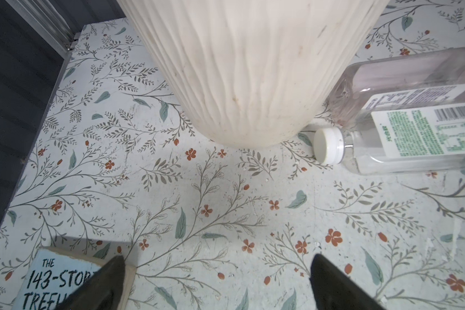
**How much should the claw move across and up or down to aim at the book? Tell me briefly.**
7.0 inches to the left and 4.6 inches down, roughly.

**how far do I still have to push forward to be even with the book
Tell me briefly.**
Something like 3.0 inches.

